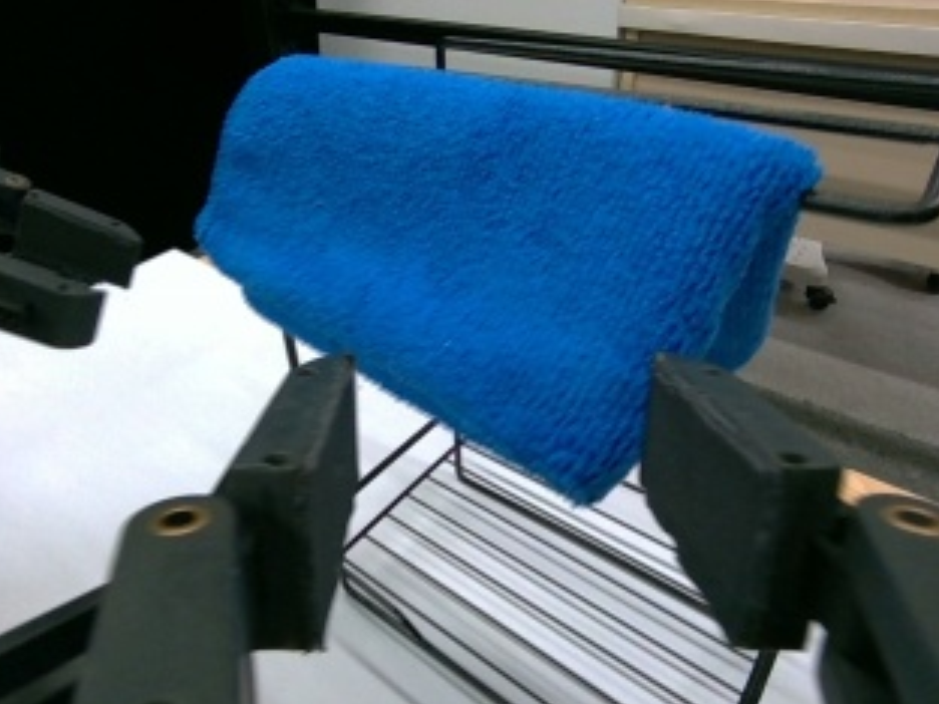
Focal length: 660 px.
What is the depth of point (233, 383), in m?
0.52
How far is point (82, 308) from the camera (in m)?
0.20
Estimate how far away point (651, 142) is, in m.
0.14
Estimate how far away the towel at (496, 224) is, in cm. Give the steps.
Real size ≈ 8.2 cm
Edges: (434, 414), (543, 86)
Size in pixels = √((543 - 434)² + (414 - 86)²) = 346 px
Distance from the camera = focal length · real size / size in pixels = 660 · 8.2 / 346 = 15.6 cm
